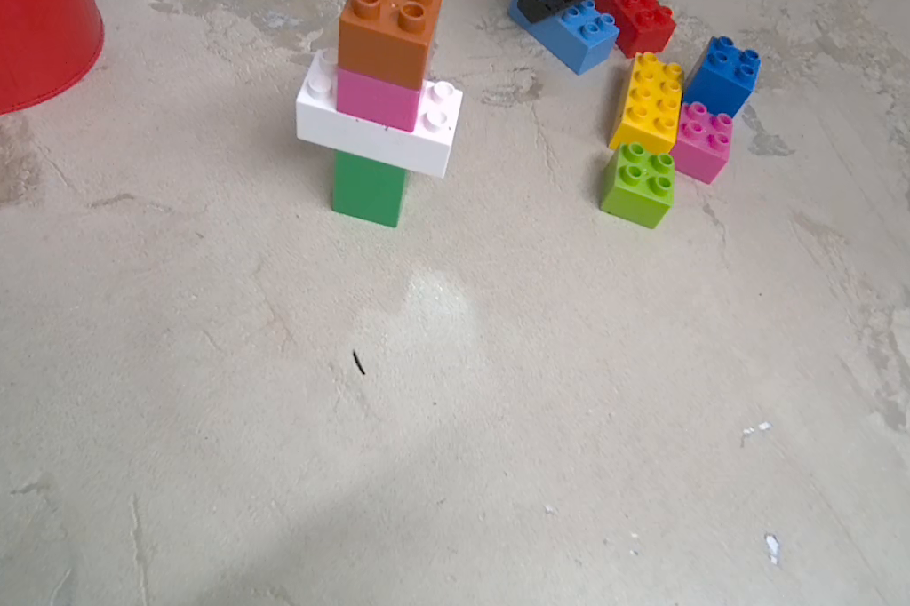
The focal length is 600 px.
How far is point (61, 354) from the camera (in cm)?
22.8
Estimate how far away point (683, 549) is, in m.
0.240
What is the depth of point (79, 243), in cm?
25.1
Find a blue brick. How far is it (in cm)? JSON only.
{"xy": [729, 71], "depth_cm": 34.9}
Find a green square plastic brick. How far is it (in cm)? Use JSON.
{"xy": [640, 174], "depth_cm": 31.0}
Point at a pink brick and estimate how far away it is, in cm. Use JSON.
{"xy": [705, 130], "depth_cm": 34.4}
